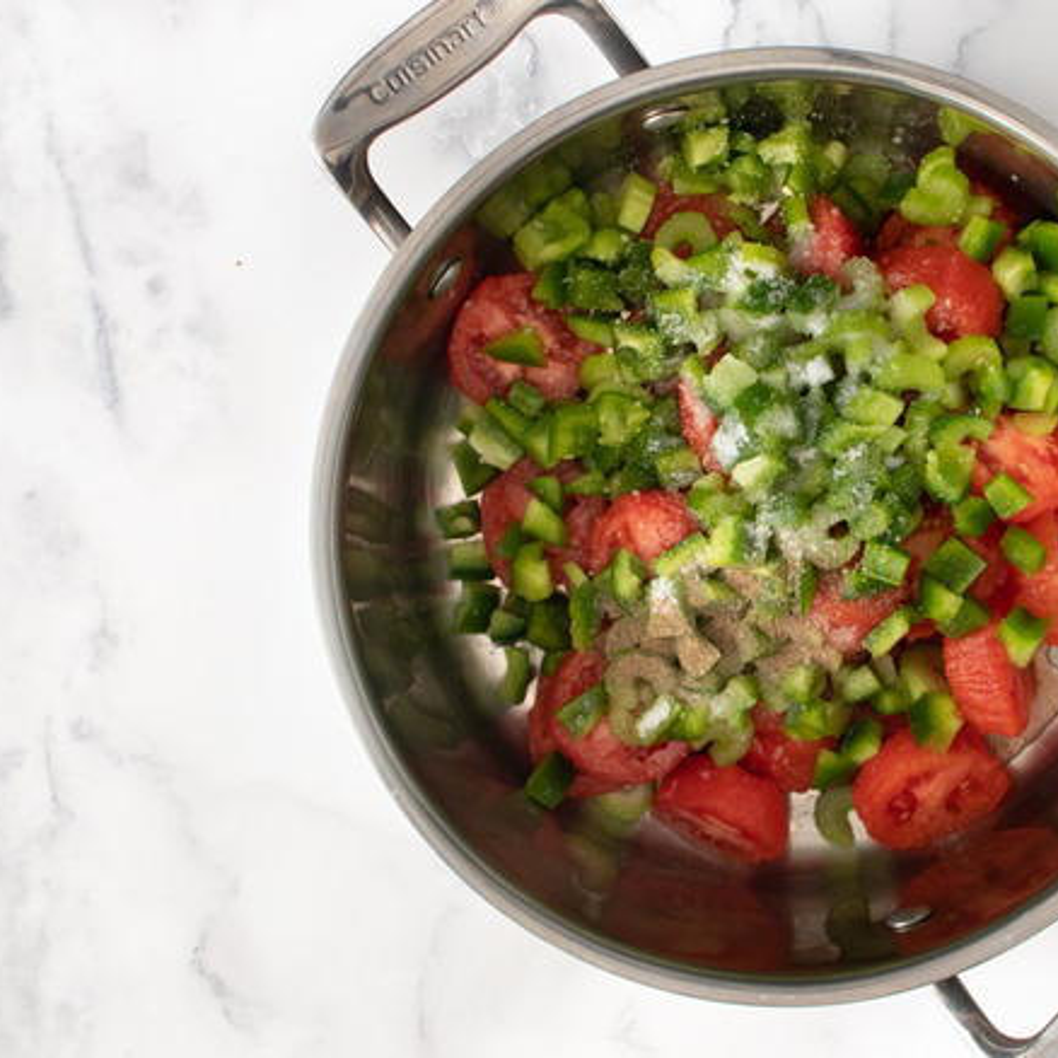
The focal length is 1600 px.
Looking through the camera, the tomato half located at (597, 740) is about 18 inches away.
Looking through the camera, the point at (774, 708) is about 18 inches away.
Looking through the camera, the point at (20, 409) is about 20 inches away.
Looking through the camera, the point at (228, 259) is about 20 inches away.
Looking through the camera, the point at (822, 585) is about 17 inches away.
